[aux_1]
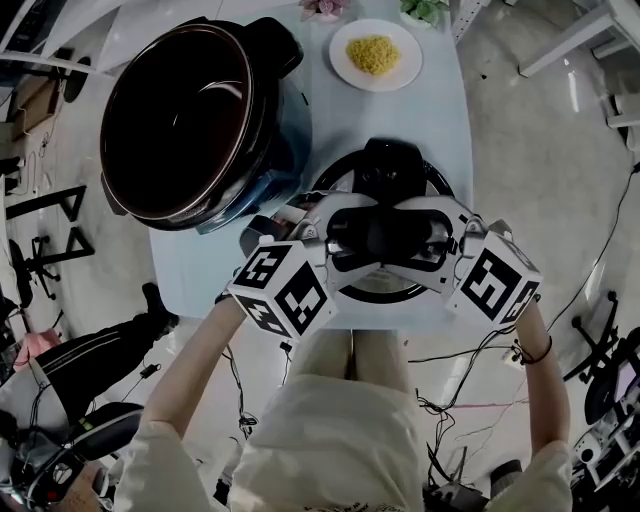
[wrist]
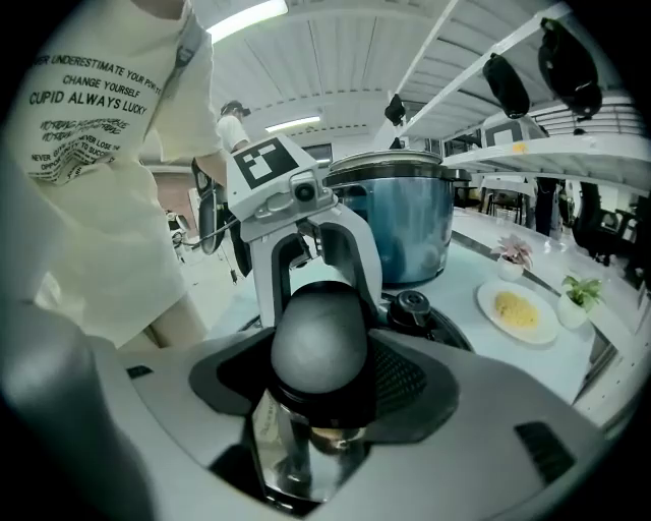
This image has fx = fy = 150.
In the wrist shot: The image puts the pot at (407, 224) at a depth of 18.7 centimeters.
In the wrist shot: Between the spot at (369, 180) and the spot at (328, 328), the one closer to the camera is the spot at (328, 328).
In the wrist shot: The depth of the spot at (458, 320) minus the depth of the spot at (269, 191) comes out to 2.8 centimeters.
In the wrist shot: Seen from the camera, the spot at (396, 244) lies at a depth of 19.9 centimeters.
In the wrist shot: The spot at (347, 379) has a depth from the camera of 6.0 centimeters.
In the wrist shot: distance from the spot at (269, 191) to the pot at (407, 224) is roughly 17.2 centimeters
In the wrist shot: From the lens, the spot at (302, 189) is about 13.1 centimeters away.
